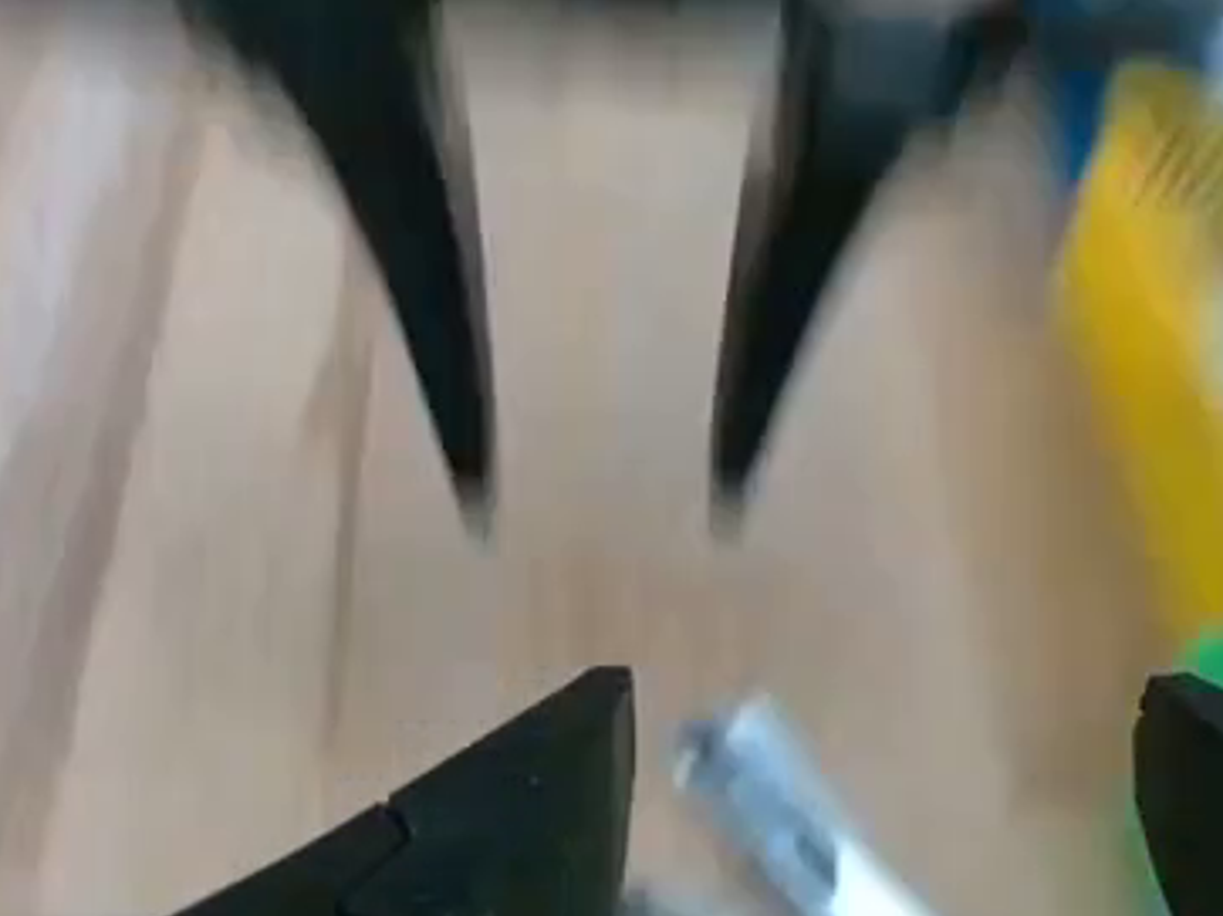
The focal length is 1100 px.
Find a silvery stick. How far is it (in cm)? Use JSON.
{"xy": [832, 873], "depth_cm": 21.6}
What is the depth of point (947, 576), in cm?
26.7
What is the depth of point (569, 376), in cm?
27.6
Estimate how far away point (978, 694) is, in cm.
25.0
